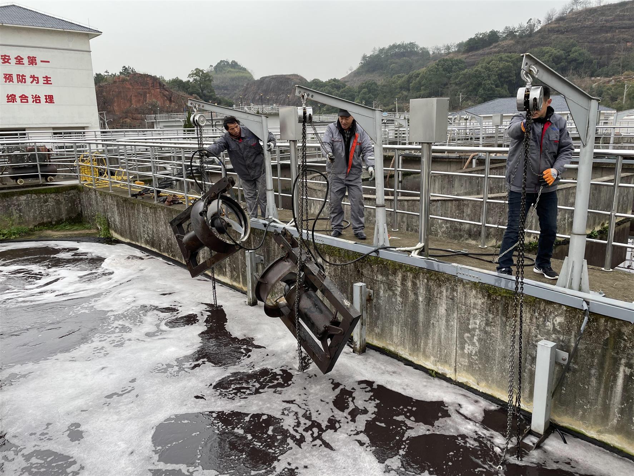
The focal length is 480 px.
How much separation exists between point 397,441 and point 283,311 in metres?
1.63

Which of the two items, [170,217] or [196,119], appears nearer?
[196,119]

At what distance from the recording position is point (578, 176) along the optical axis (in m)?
3.70

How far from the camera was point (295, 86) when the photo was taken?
5.02 meters

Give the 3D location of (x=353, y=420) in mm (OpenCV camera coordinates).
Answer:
(324, 1630, 4289)

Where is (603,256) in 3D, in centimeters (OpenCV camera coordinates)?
(717, 47, 1205)

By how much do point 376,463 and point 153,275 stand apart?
609 centimetres

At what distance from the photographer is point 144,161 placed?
18578 millimetres

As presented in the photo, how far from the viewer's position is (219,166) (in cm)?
720

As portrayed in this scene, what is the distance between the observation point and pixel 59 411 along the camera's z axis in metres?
4.54

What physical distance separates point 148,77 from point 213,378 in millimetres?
83090

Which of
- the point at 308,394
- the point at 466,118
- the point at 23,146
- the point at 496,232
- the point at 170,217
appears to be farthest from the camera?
the point at 466,118

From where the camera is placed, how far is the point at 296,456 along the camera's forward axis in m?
3.84

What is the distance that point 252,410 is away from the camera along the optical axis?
4.48 meters

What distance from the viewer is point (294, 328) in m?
4.84

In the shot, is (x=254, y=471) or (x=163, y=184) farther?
(x=163, y=184)

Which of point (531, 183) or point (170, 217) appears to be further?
point (170, 217)

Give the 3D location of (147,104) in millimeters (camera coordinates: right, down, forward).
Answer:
(-27205, -21373, 77250)

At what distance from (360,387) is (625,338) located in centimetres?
238

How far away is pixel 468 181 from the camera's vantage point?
56.4ft

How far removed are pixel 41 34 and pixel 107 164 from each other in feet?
96.0

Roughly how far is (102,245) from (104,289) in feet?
10.5

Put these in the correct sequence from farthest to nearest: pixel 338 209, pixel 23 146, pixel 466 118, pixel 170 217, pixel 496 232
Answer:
pixel 466 118, pixel 23 146, pixel 496 232, pixel 170 217, pixel 338 209
